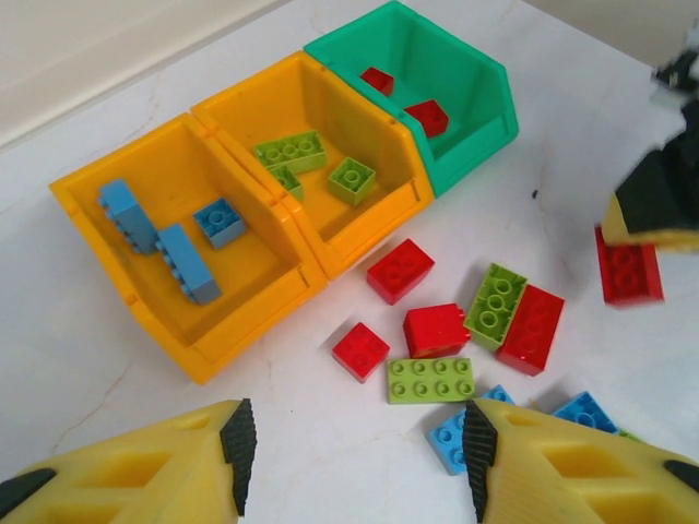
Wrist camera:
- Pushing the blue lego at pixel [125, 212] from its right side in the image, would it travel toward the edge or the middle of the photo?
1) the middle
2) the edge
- 2)
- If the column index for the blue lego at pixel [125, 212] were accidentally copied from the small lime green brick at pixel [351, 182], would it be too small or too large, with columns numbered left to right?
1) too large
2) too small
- 1)
